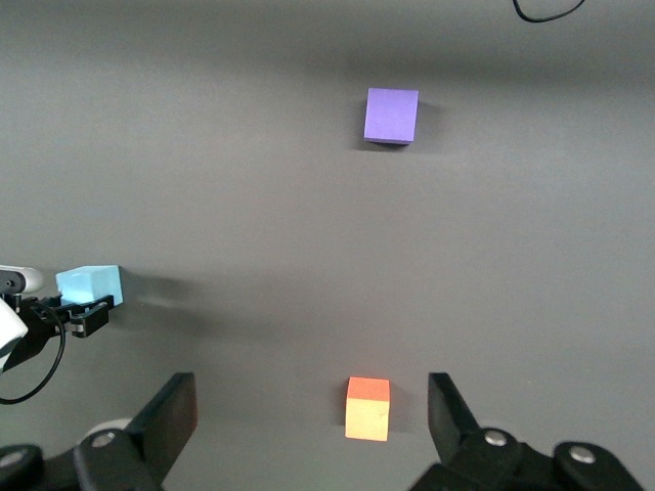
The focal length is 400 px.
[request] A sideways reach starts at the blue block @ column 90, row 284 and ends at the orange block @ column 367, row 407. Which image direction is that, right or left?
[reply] Right
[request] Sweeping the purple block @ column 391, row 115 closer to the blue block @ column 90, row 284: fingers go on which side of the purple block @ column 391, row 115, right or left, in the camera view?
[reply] Right
